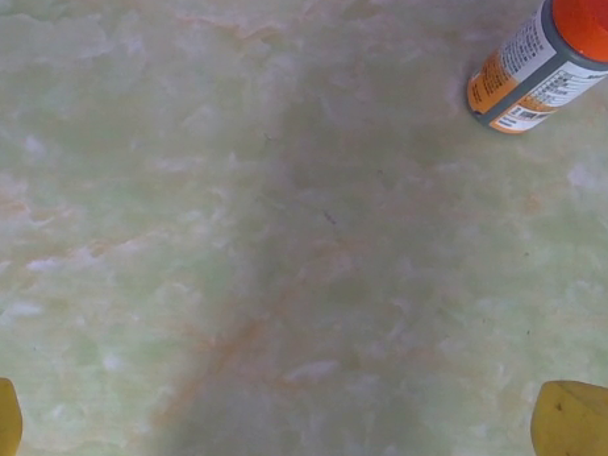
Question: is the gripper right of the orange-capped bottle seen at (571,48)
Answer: no

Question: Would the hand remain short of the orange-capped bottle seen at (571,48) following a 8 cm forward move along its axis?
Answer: yes

